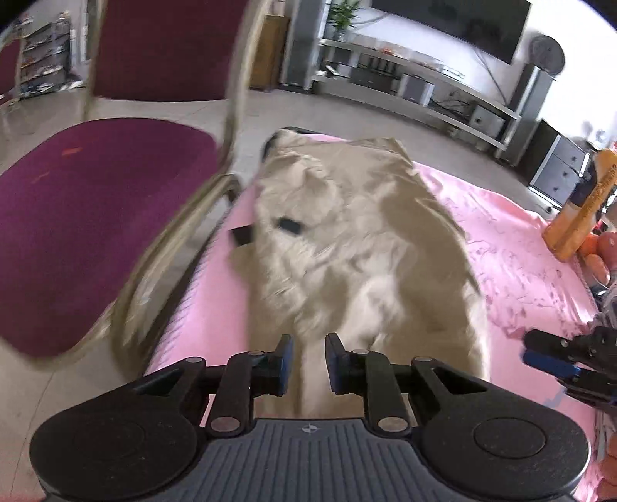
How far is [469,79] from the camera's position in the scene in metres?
1.51

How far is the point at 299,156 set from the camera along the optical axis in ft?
0.98

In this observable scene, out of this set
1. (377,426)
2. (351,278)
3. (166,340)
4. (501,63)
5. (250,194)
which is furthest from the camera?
(501,63)

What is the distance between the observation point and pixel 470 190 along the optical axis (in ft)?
1.11

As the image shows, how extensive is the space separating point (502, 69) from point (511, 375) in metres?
2.35

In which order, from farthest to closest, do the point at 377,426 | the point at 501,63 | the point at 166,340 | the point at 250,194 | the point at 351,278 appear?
the point at 501,63
the point at 250,194
the point at 351,278
the point at 166,340
the point at 377,426

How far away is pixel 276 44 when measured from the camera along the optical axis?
1598mm

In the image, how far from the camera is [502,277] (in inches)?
9.86

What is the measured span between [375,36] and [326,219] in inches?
82.80

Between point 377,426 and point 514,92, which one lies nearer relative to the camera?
point 377,426

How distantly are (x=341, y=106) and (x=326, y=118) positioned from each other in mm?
221

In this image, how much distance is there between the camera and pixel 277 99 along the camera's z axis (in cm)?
130.3

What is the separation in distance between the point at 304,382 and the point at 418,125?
65.15 inches

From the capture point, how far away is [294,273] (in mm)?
206

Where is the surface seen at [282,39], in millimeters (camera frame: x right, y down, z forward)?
(-219, -1701, 1589)

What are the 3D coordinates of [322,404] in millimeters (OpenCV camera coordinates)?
(6, 78, 156)

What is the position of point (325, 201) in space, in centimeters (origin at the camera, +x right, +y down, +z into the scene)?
(1.2, -6.4, 26.0)

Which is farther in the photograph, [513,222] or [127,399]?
[513,222]

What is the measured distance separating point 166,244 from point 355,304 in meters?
0.16

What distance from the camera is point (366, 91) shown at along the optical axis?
4.971 ft

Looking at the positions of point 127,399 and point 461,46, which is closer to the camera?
point 127,399

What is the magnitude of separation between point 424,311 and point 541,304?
175mm

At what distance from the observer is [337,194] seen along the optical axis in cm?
27.0
